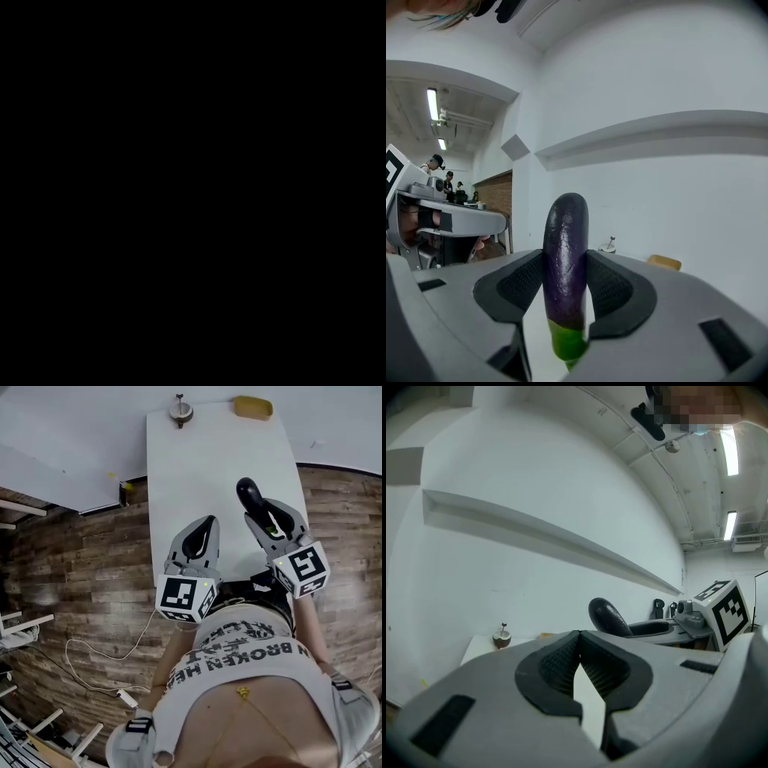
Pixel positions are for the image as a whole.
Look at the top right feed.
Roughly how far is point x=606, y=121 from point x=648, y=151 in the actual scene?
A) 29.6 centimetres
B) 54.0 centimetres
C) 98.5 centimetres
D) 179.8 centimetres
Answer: A
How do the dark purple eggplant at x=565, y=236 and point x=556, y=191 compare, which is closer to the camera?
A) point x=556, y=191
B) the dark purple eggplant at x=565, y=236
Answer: B
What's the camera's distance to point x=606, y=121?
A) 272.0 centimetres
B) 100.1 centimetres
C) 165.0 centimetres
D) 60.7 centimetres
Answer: D
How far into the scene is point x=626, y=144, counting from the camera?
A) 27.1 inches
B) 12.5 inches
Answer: A
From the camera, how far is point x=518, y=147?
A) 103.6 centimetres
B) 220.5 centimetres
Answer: A
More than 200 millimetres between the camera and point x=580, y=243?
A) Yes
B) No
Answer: B
